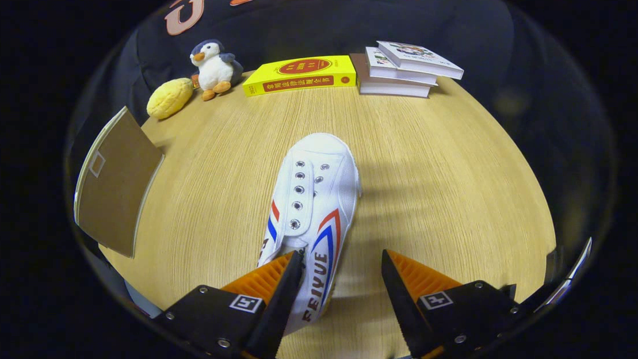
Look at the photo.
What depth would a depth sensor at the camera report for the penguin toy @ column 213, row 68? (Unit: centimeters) 36.3
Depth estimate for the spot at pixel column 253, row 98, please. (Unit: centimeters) 37.9
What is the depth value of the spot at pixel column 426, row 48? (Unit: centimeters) 41.4
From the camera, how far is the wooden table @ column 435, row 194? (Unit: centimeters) 20.3
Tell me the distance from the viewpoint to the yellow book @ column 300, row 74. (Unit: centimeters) 34.7
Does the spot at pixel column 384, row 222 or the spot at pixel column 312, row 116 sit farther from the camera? spot at pixel column 312, row 116
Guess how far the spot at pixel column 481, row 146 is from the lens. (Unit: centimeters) 23.9
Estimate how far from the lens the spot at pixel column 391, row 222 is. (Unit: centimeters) 19.1
